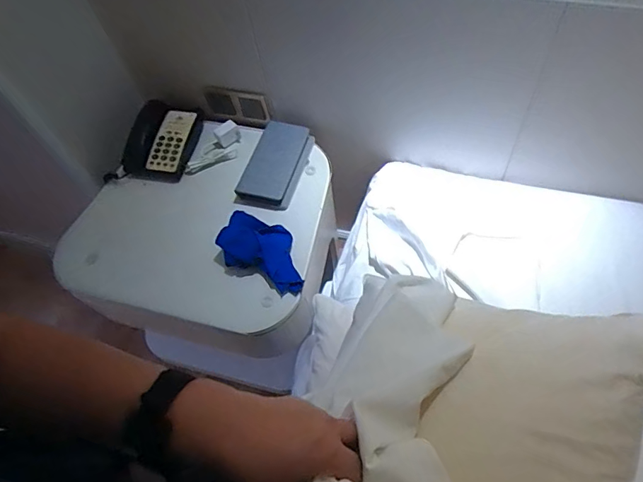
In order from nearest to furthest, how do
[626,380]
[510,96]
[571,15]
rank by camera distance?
[626,380] < [571,15] < [510,96]

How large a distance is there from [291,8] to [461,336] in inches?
29.50

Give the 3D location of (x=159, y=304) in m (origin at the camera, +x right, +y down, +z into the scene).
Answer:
(-0.342, 0.134, 0.955)

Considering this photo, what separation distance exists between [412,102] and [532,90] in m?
0.326

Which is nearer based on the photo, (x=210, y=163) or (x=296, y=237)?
(x=296, y=237)

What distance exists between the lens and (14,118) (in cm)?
114.0

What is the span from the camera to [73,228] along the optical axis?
43.40 inches

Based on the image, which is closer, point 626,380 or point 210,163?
point 626,380

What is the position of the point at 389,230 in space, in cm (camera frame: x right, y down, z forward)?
(16.2, -2.5, 103.7)

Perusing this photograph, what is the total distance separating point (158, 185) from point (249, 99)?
1.058 feet

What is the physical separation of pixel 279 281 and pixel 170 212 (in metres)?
0.360

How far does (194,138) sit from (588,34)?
893 mm

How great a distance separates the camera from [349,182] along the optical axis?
1.398 meters

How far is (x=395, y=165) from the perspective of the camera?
44.95 inches

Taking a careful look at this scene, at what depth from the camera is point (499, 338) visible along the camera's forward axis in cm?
51.5

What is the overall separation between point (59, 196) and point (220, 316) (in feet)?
2.646

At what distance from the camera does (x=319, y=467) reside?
364 millimetres

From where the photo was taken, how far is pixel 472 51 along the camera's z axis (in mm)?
920

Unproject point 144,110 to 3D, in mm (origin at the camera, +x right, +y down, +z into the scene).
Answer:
(-479, -355, 1225)

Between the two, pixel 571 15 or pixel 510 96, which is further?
pixel 510 96

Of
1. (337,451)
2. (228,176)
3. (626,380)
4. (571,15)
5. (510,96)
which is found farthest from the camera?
(228,176)

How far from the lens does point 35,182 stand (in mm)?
1354

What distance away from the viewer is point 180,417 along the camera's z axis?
34.8cm
